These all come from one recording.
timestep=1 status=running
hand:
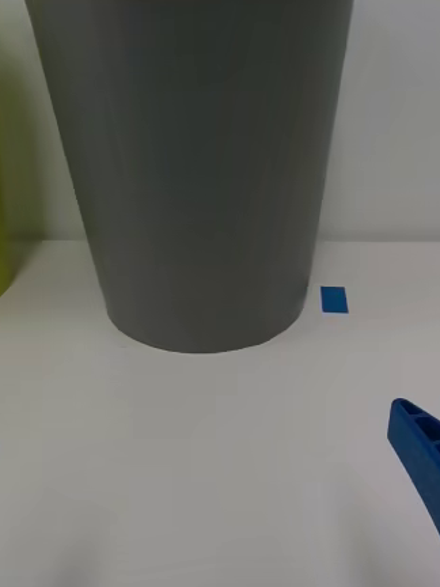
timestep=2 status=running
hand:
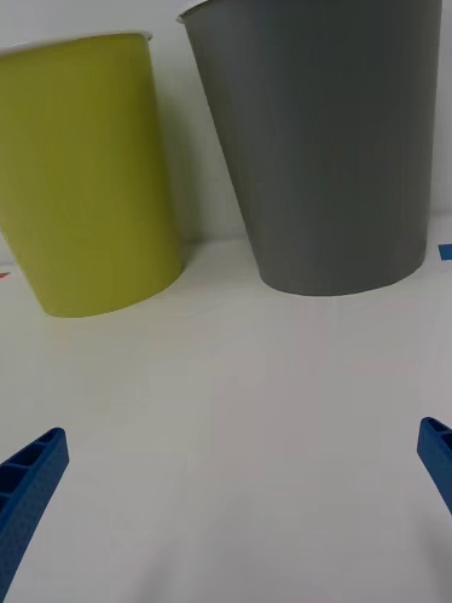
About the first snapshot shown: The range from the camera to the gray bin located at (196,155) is 11.1in.
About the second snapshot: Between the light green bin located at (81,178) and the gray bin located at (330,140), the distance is 8.1in.
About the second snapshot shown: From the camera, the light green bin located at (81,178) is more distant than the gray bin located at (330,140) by 2.7in.
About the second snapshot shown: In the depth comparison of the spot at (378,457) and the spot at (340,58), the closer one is the spot at (378,457).
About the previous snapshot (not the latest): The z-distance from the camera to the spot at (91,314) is 15.9in.
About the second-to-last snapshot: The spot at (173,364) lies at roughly 13.9in from the camera.
